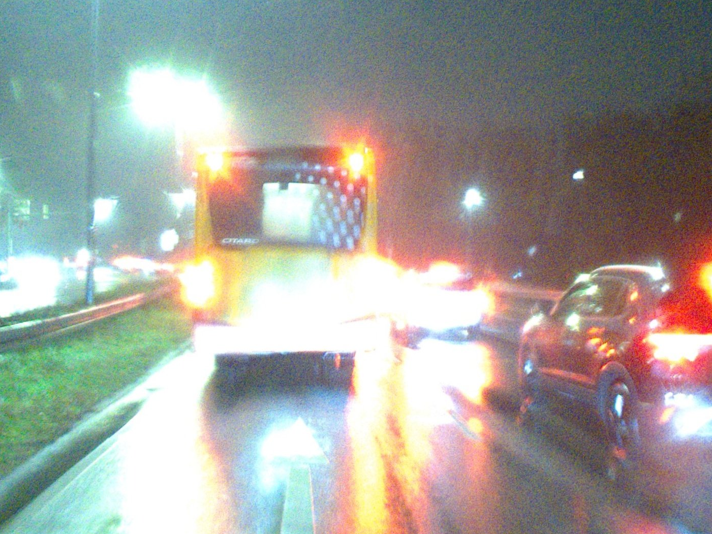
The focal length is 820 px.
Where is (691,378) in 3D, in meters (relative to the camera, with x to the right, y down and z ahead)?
(2.50, 0.79, 6.18)

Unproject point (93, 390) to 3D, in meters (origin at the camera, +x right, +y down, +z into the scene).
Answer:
(-3.14, 1.41, 9.72)

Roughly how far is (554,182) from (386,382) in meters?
40.2

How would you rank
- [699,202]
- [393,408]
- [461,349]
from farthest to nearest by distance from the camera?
[699,202]
[461,349]
[393,408]

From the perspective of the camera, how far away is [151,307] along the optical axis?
23598mm

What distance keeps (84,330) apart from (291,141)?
575 centimetres

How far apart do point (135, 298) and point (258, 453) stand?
33.8 ft

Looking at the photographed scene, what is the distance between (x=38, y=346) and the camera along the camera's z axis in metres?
11.1

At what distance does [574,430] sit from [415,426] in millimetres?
1527

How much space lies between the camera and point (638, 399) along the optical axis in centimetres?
658

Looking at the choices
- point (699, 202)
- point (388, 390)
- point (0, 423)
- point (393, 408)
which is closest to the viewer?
point (0, 423)

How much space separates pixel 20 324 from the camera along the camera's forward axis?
1101 cm

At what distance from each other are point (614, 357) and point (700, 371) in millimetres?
888

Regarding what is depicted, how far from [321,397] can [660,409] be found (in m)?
5.09

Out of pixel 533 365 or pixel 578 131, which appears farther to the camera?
pixel 578 131

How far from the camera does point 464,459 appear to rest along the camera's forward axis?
6760mm

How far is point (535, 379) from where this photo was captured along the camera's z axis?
9.02 meters

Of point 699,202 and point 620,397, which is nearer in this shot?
point 620,397

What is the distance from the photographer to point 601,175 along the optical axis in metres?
46.8

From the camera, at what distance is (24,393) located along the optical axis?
8.95 m

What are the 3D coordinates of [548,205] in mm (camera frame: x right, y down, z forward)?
(11594, -3563, 49833)

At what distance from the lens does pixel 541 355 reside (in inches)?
371

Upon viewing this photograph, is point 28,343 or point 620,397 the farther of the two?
point 28,343
